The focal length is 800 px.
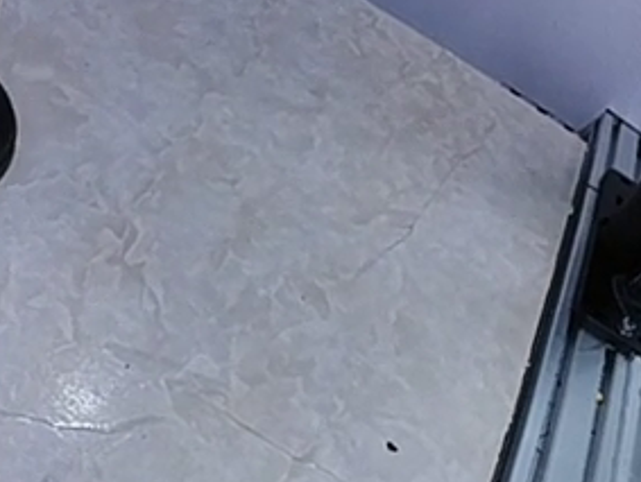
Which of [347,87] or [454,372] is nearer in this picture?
[454,372]

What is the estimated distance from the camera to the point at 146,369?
0.345 m

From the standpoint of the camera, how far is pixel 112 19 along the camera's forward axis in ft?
1.662

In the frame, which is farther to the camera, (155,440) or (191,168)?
(191,168)

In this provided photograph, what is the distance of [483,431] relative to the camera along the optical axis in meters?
0.397

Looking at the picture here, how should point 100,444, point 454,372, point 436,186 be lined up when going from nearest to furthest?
1. point 100,444
2. point 454,372
3. point 436,186

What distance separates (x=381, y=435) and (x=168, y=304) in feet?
0.386

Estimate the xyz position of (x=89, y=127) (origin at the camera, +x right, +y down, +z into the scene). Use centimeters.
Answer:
(-12.9, -6.2, 43.1)

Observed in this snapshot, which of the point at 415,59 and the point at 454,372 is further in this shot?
the point at 415,59

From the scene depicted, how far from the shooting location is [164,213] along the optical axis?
41.2cm

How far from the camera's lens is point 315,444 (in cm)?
35.3

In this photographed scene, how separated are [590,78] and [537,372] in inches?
14.60

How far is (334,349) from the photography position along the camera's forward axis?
15.62 inches

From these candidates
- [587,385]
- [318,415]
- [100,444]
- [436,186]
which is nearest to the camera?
[100,444]

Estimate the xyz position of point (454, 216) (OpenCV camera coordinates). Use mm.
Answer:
(86, -16, 510)

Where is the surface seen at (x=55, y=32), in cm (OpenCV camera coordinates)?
(-16.8, -12.9, 47.4)

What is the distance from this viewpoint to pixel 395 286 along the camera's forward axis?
1.461 feet

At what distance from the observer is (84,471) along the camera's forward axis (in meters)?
0.301

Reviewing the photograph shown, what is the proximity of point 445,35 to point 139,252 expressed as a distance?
0.457 metres

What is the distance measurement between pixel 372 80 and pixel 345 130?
0.077 meters

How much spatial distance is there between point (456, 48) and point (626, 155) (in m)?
0.192

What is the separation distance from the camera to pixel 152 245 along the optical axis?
0.395 meters

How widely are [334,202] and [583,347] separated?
6.98 inches
